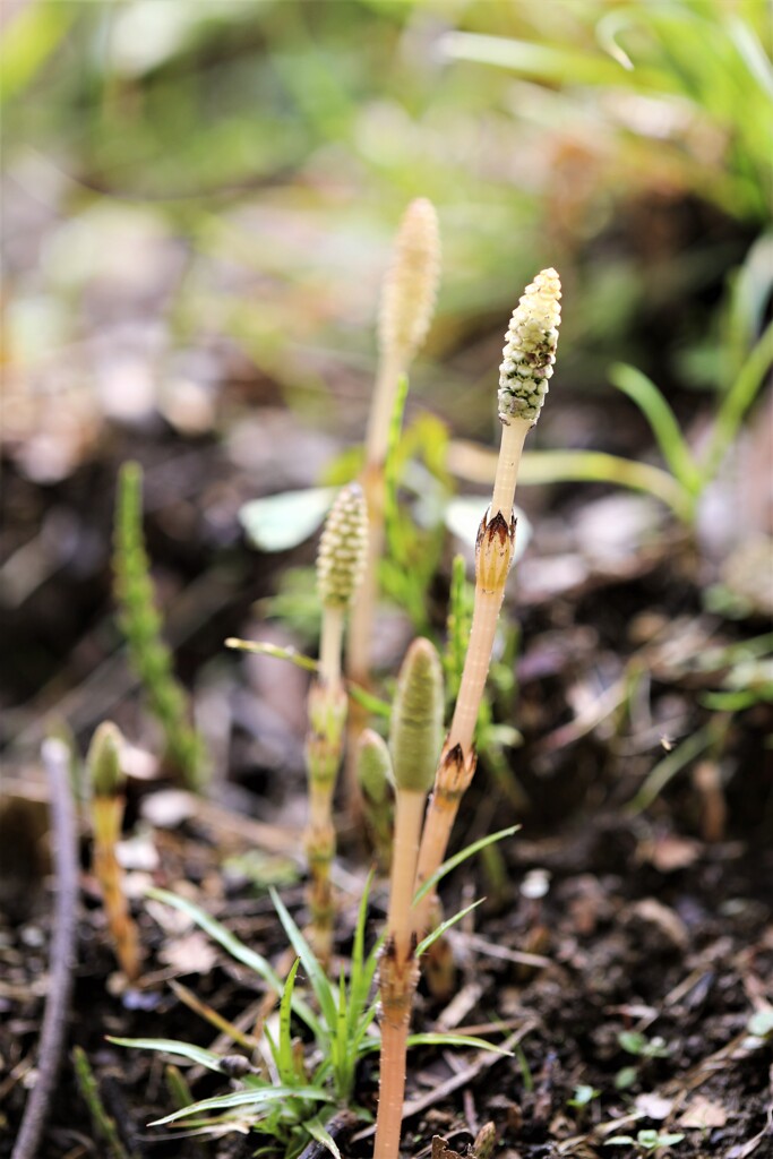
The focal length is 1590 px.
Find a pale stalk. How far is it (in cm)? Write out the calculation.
Location: (469, 686)
Edges: (420, 933), (521, 422)
Size in the image = √((521 - 420)² + (933 - 422)²) = 521 px
Actual size ≈ 7.9 cm
Depth = focal length × actual size / size in the image = 1590 × 7.9 / 521 = 24.1 cm
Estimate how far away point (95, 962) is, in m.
0.295
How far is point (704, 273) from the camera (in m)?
0.436
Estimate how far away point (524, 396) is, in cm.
22.9
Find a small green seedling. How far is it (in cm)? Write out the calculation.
Location: (149, 634)
Edges: (122, 468), (189, 787)
Size in the image = √((189 - 122)² + (787 - 468)²) = 326 px
Actual size ≈ 7.0 cm
Depth = focal length × actual size / size in the image = 1590 × 7.0 / 326 = 34.1 cm
